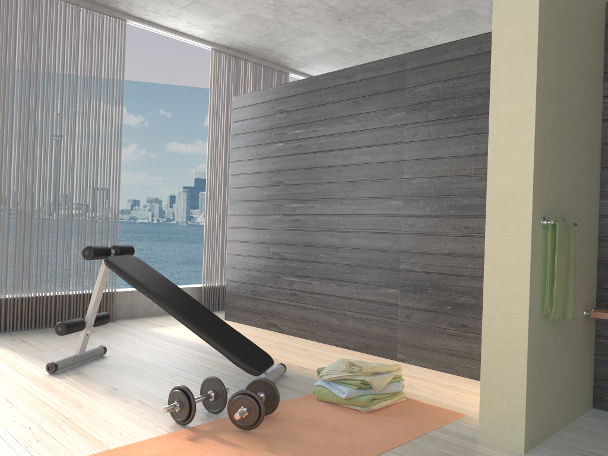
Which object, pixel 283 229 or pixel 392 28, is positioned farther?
pixel 392 28

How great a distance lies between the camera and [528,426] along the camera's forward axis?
2.17 meters

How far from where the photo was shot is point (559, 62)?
233 cm

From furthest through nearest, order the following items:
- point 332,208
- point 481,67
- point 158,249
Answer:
point 158,249 → point 332,208 → point 481,67

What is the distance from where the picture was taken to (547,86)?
2.24m

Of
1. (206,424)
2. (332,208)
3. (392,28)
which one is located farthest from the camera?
(392,28)

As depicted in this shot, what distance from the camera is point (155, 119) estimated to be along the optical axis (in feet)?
108

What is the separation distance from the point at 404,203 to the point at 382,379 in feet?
4.61

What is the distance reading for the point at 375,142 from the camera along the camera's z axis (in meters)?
3.83

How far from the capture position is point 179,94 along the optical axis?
33.3 metres

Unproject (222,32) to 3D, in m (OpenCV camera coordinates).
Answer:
(-0.79, -1.89, 5.10)

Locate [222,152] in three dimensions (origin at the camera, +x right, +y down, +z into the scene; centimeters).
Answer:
(-86, -80, 555)

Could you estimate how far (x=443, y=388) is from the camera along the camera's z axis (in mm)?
3033

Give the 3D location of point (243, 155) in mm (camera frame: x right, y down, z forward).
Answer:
(-569, -674, 4922)

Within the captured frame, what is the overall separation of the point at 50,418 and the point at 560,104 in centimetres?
268

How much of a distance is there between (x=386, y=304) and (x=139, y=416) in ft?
6.23

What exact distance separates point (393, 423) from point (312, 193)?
2209mm

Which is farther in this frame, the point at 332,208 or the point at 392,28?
the point at 392,28

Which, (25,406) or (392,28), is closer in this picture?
(25,406)

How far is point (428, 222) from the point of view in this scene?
350 cm

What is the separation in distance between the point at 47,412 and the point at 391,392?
1649 mm

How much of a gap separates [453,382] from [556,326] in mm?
965

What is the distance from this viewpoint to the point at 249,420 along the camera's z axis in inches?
88.9
